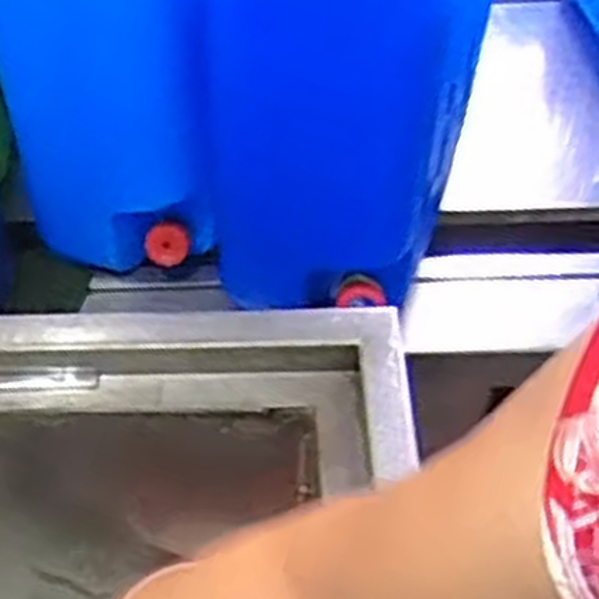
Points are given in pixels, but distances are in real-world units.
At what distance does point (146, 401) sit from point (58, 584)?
1.302 feet

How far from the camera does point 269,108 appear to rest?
81.9cm

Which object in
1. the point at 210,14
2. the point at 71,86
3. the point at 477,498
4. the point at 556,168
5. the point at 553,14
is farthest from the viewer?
the point at 553,14

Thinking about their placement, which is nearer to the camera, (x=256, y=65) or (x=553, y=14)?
(x=256, y=65)

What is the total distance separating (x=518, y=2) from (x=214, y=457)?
2.683 ft

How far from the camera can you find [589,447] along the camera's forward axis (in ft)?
0.904

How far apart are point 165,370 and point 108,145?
0.295 metres

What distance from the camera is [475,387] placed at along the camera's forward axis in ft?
3.107

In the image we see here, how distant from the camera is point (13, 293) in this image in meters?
0.983

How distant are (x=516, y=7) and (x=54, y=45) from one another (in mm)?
664

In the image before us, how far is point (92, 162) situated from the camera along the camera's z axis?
0.884 meters

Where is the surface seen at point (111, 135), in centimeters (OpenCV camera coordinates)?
(-15.3, -13.3, 86.2)

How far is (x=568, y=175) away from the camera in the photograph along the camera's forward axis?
1.082 meters

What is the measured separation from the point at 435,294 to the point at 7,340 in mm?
452

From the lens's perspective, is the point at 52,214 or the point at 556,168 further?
the point at 556,168

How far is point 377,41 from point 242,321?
8.94 inches

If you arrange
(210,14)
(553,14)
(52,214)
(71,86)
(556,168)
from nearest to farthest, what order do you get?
(210,14), (71,86), (52,214), (556,168), (553,14)

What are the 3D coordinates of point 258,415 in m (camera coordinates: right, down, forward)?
(-0.025, 0.069, 0.640)

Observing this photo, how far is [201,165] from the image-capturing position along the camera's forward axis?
2.897 ft

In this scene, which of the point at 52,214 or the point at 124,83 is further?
the point at 52,214

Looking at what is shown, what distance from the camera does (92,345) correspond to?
63.0cm

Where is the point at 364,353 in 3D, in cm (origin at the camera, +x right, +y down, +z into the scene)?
(3.7, 3.1, 62.7)

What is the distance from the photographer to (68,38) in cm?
78.9
